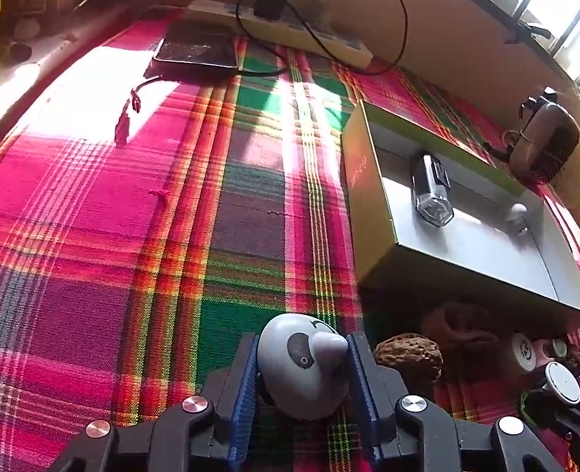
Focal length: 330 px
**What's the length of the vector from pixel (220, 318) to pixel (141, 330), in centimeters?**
3.3 cm

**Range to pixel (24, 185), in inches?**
5.2 in

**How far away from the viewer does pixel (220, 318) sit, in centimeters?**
13.1 cm

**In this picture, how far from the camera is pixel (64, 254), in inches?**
4.8 in

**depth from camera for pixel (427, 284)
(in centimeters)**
15.6 cm

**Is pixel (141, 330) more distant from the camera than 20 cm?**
no

